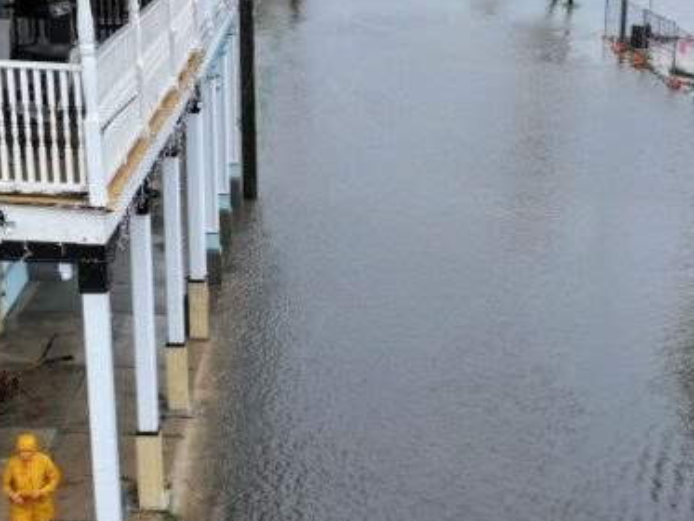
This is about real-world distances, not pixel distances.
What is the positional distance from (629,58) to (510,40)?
4.58m

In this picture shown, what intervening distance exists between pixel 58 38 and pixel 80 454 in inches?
210

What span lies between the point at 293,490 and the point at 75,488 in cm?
201

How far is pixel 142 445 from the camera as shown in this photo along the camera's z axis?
1116cm

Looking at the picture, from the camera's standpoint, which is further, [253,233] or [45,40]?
[253,233]

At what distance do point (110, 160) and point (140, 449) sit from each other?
3.48 m

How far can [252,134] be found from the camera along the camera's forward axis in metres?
21.2

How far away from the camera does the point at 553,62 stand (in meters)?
35.2

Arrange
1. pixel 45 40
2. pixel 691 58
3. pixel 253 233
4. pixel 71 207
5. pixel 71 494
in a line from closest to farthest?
pixel 71 207
pixel 71 494
pixel 45 40
pixel 253 233
pixel 691 58

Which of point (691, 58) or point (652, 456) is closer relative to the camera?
point (652, 456)

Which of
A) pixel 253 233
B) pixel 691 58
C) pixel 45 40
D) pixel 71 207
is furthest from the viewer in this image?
pixel 691 58

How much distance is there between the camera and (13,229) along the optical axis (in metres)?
8.47

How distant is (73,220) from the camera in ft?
27.6

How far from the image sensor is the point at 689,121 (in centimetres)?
2804

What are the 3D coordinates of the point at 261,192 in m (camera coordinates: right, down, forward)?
(-1.49, -1.19, 21.95)

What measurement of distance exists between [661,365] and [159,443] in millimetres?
6472

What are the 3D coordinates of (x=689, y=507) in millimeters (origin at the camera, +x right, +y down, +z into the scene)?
(3232, 2329, 11488)

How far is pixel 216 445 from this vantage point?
41.8 ft

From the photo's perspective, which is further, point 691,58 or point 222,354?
point 691,58

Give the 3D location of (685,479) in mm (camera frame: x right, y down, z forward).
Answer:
(3340, 2158, 12006)

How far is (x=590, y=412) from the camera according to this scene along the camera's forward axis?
44.1 feet

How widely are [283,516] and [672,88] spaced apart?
23.2 metres

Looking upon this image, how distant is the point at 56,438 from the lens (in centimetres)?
1267
